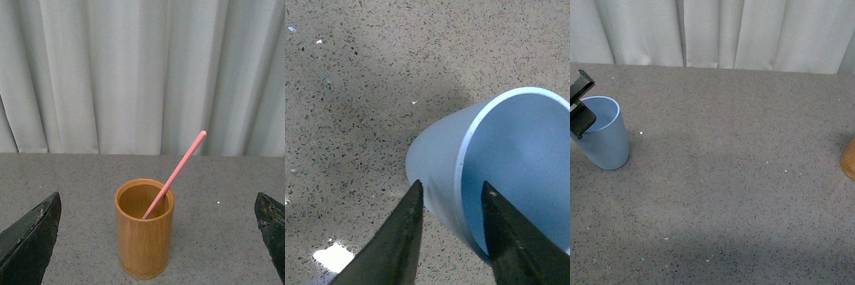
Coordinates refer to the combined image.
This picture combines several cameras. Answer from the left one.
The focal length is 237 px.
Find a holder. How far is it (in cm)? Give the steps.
Position in the image: (144, 237)
Edge pixels: (117, 229), (171, 229)
Apparent span = 171 - 117 = 54 px
Actual span ≈ 7.3 cm
Distance = focal length * actual span / apparent span = 237 * 7.3 / 54 = 32.0 cm
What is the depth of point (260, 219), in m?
0.096
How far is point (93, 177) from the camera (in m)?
0.556
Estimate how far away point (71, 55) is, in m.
0.510
